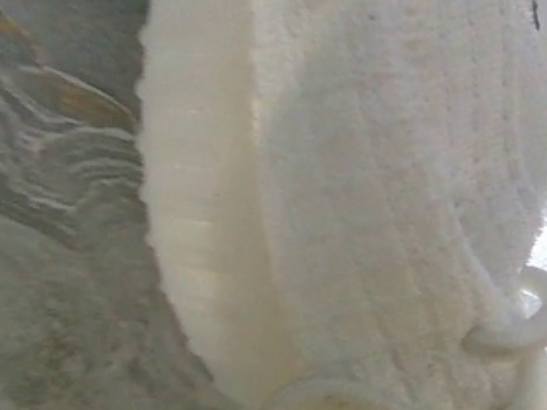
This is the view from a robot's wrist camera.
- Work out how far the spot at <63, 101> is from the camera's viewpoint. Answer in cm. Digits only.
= 9.7
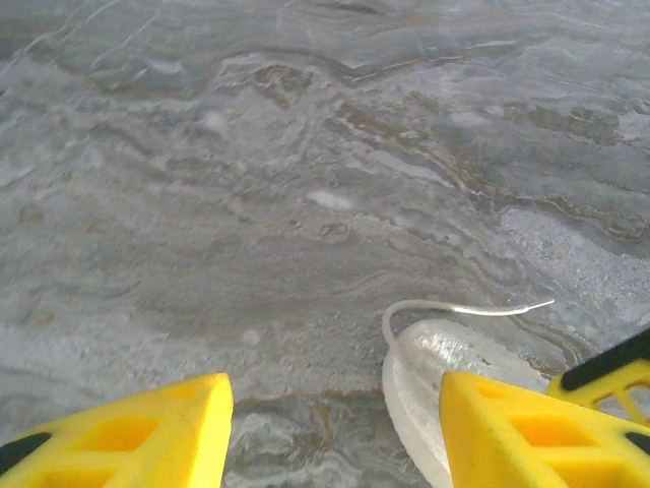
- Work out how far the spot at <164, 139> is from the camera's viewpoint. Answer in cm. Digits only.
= 29.8
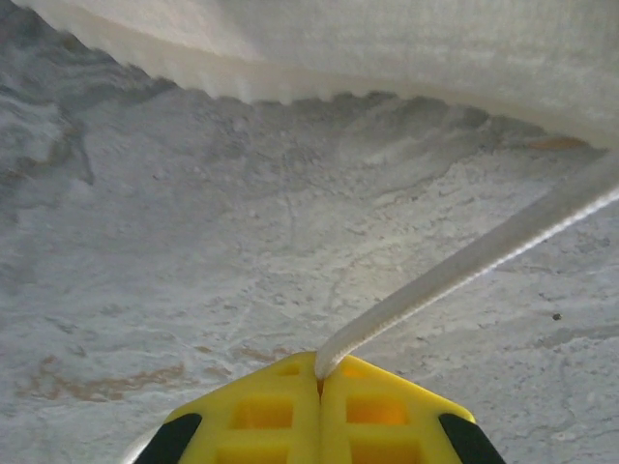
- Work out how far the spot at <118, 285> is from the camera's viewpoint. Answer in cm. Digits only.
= 12.2
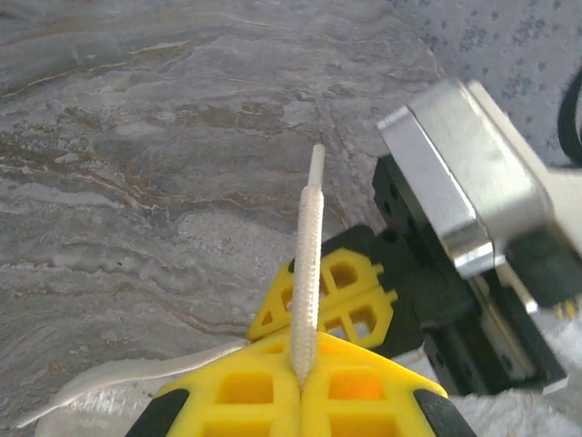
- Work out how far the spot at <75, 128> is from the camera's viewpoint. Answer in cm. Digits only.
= 29.2
